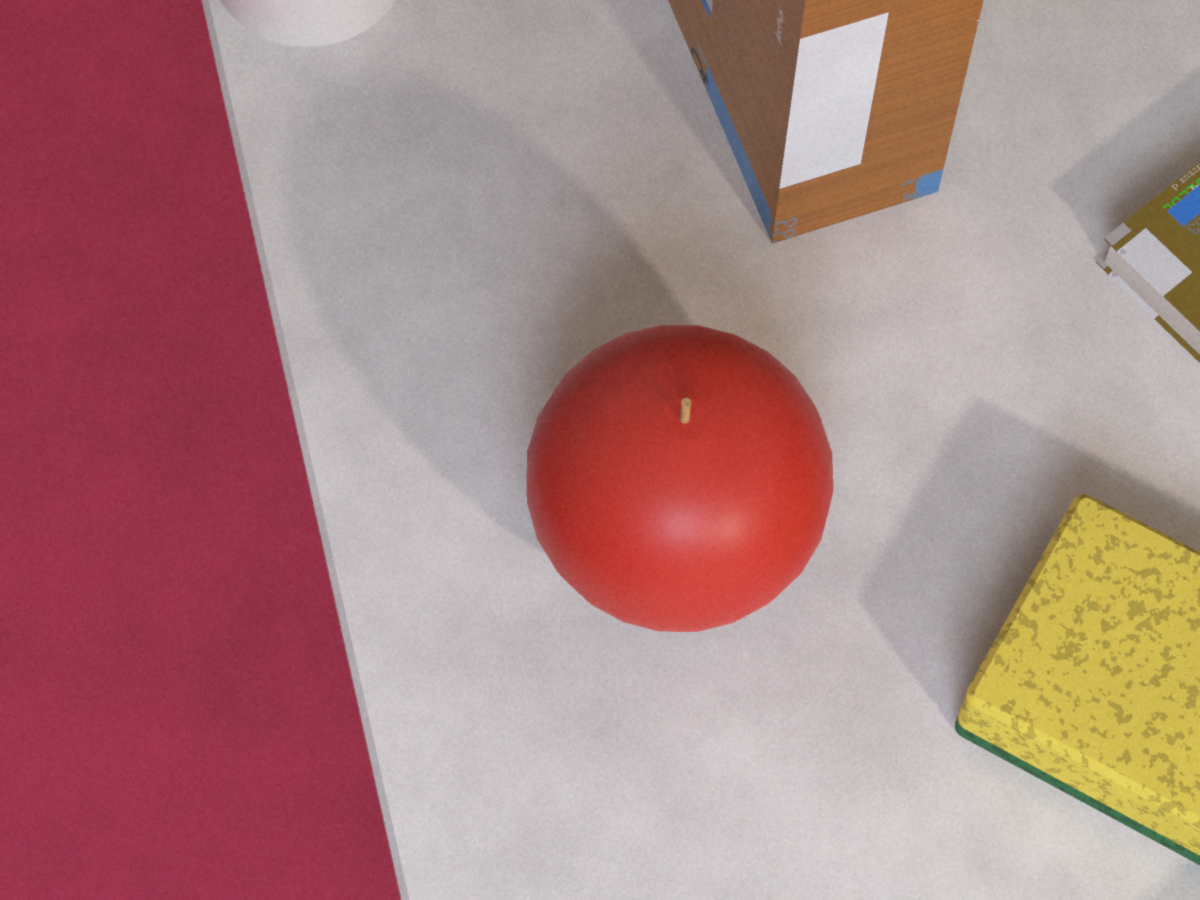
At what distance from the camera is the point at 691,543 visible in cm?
77.2

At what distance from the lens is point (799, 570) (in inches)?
31.51

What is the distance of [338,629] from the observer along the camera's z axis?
1474 mm

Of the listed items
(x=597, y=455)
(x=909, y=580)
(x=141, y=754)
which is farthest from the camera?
(x=141, y=754)

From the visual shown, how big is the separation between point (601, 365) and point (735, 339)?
1.47 inches

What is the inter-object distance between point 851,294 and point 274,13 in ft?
0.629

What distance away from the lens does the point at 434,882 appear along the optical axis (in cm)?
80.3

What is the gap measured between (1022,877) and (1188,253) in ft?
0.627

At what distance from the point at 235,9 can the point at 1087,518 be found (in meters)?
0.301

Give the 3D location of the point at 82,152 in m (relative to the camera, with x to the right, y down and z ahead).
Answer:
(-0.274, -0.157, 1.581)

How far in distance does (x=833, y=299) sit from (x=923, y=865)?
0.172m

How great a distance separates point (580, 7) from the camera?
0.915 metres

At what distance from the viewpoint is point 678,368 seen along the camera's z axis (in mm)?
783

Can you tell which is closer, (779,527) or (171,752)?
(779,527)

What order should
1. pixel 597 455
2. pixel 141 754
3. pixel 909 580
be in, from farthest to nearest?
pixel 141 754, pixel 909 580, pixel 597 455

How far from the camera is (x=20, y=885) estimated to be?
1.419 m

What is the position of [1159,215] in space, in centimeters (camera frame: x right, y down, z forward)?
(16.3, -6.8, 87.1)

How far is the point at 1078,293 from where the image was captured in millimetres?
877

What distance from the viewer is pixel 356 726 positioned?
145.3 centimetres

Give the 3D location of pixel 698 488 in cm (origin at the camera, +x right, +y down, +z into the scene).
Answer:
(2.5, 1.0, 77.0)

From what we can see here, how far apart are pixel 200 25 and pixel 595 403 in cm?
88.6

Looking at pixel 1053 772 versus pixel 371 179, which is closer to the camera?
pixel 1053 772

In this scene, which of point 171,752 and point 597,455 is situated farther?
point 171,752
